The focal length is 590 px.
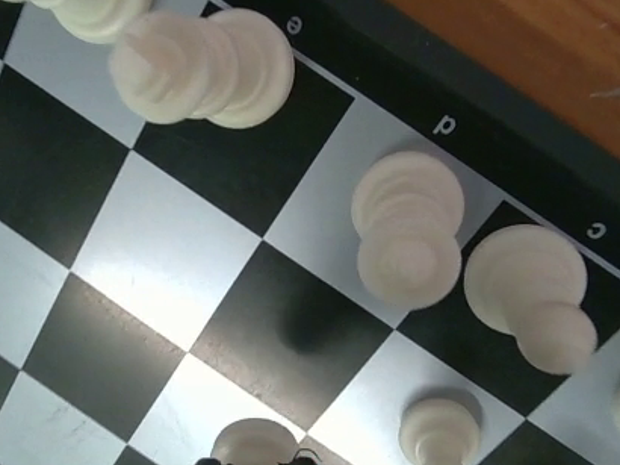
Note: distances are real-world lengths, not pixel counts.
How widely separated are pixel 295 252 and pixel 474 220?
0.109 feet

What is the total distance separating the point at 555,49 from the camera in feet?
0.38

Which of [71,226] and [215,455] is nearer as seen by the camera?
[215,455]

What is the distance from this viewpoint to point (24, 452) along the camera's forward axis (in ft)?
0.47

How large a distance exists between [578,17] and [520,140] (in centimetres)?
2.8

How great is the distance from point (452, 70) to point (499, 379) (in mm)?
58

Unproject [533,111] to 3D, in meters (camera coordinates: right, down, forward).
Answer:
(0.037, -0.020, 0.105)

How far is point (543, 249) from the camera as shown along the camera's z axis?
0.10 metres

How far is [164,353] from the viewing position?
0.417 ft

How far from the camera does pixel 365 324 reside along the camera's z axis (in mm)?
118

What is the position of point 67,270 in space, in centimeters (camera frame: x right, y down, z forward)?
(-5.3, 0.8, 12.6)

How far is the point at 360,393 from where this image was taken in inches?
4.81

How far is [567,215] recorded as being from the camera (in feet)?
0.35

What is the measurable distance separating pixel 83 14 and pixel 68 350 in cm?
7.3

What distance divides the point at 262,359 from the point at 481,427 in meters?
0.05

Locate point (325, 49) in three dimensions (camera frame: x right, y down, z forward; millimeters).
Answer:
(2, -31, 106)

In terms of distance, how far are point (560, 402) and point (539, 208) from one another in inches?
1.52

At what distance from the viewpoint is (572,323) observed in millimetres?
81

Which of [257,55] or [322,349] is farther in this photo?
[322,349]

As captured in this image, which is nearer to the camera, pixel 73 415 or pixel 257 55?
pixel 257 55

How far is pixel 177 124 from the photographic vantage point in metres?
0.11
